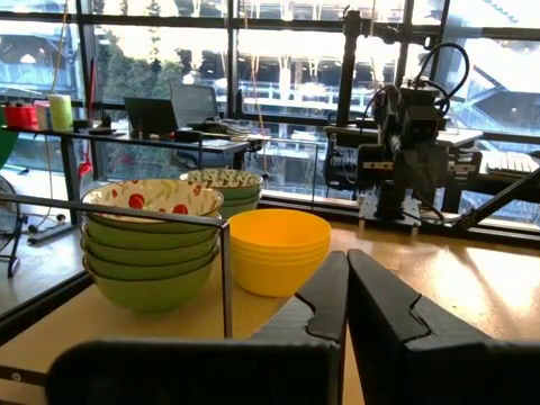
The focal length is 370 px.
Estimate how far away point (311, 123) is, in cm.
315.5
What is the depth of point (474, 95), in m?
2.807
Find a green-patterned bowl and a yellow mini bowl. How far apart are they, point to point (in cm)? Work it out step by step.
Green-patterned bowl: at (114, 236), depth ≈ 29.3 cm
Yellow mini bowl: at (284, 230), depth ≈ 45.9 cm
Offset across the image ≈ 12.7 cm
Depth offset = 45.9 - 29.3 = 16.6 cm
Straight-line distance = √(offset across the image² + depth offset²) = √(12.7² + 16.6²) = 20.9 cm
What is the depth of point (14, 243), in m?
2.128
